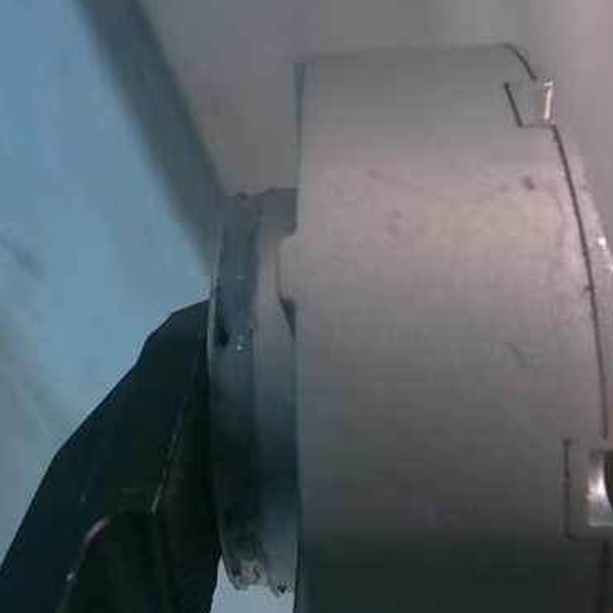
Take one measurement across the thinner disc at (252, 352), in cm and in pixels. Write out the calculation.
Real span ≈ 4.7 cm
Opposite edges: (252, 193), (254, 584)
Span in pixels = √((254 - 252)² + (584 - 193)²) = 391 px
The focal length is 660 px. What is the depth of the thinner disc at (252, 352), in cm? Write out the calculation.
Depth = focal length × real span / span in pixels = 660 × 4.7 / 391 = 7.9 cm
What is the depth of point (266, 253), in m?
0.076
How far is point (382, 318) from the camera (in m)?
0.066
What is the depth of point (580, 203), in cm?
7.4
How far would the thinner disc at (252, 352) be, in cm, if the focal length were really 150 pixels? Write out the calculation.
Depth = focal length × real span / span in pixels = 150 × 4.7 / 391 = 1.8 cm
